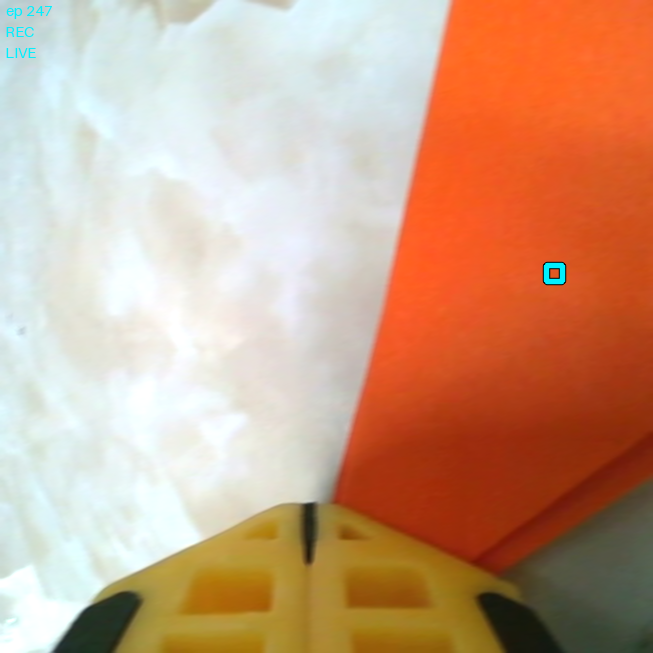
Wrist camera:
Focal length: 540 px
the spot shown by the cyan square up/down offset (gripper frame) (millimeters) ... up: 51
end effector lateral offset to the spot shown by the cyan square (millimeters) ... right: 29
